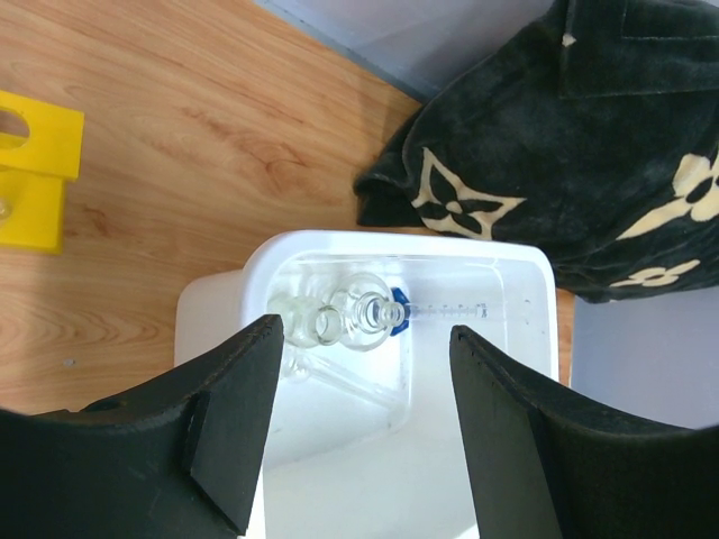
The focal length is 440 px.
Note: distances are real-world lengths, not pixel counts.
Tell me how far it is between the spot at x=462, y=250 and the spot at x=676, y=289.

55.7 cm

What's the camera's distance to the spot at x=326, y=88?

47.7 cm

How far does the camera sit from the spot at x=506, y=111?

42.7 cm

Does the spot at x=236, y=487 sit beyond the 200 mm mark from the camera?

no

